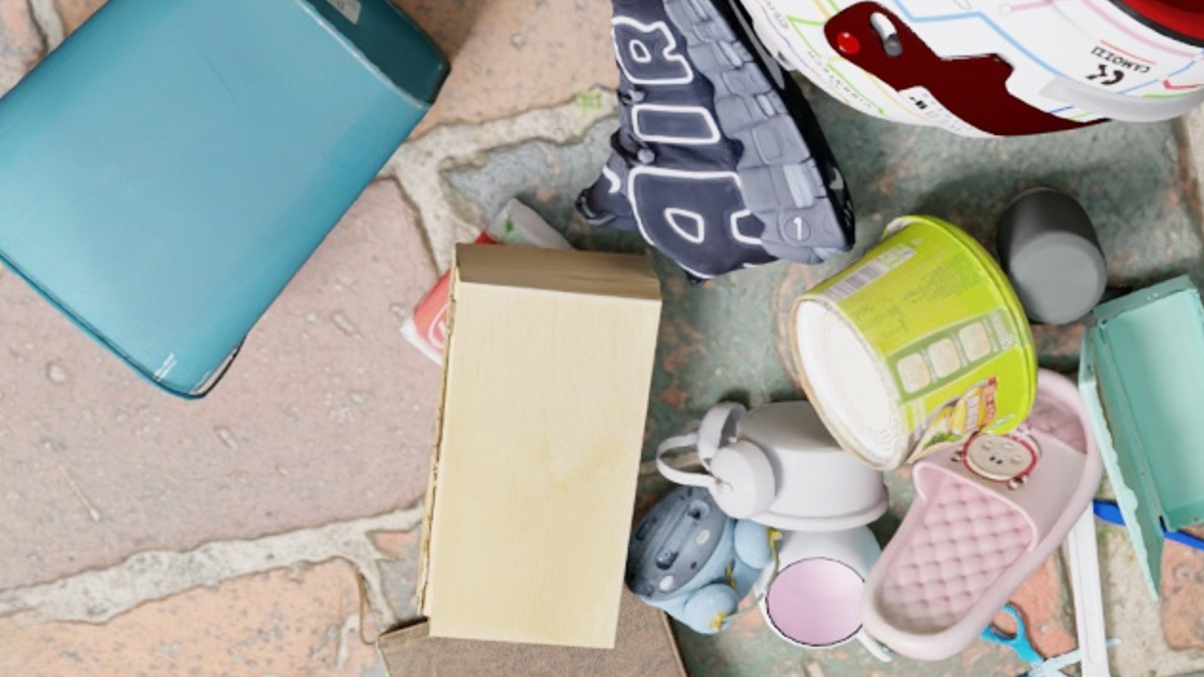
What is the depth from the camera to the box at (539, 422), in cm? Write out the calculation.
Edge pixels: (567, 250), (521, 645)
Actual size across the line of sight ≈ 25.0 cm
Size in pixels = √((567 - 521)² + (645 - 250)²) = 398 px
Focal length ≈ 1750 px
Depth = focal length · actual size / size in pixels = 1750 · 25.0 / 398 = 109.9 cm
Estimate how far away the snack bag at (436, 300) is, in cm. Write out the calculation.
Edge pixels: (543, 217), (419, 352)
Actual size across the line of sight ≈ 11.7 cm
Size in pixels = √((543 - 419)² + (352 - 217)²) = 183 px
Depth = focal length · actual size / size in pixels = 1750 · 11.7 / 183 = 111.9 cm
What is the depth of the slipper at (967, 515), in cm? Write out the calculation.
Edge pixels: (1081, 400), (867, 633)
Actual size across the line of sight ≈ 19.9 cm
Size in pixels = √((1081 - 867)² + (633 - 400)²) = 316 px
Depth = focal length · actual size / size in pixels = 1750 · 19.9 / 316 = 110.2 cm
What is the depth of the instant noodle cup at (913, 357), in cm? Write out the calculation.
Edge pixels: (888, 224), (1022, 423)
Actual size across the line of sight ≈ 14.5 cm
Size in pixels = √((1022 - 888)² + (423 - 224)²) = 240 px
Depth = focal length · actual size / size in pixels = 1750 · 14.5 / 240 = 105.7 cm
